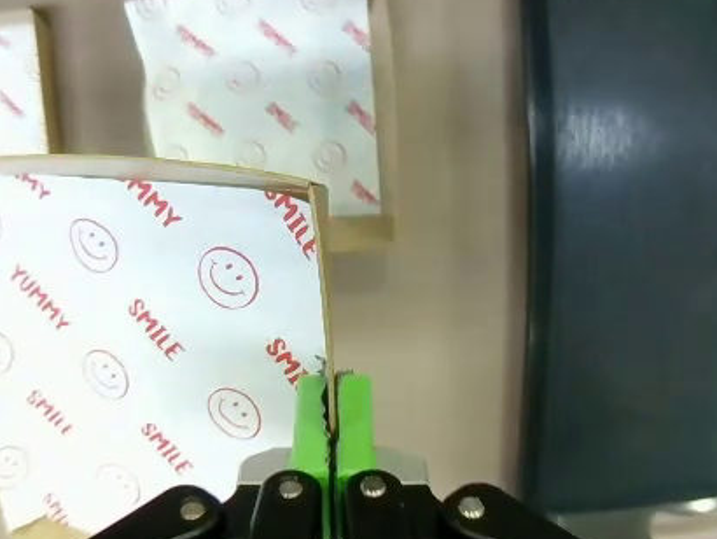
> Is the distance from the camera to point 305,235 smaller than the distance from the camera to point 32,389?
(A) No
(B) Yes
B
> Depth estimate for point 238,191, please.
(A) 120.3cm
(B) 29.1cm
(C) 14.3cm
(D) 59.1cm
C
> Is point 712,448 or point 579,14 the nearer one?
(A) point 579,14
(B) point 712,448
A
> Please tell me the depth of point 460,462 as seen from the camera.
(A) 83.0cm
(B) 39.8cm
B
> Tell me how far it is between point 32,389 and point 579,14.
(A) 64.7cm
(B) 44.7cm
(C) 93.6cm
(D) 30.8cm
D
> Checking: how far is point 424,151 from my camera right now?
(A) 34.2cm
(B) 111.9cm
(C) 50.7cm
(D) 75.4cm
A
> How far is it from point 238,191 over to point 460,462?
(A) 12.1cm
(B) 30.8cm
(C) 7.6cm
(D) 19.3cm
B
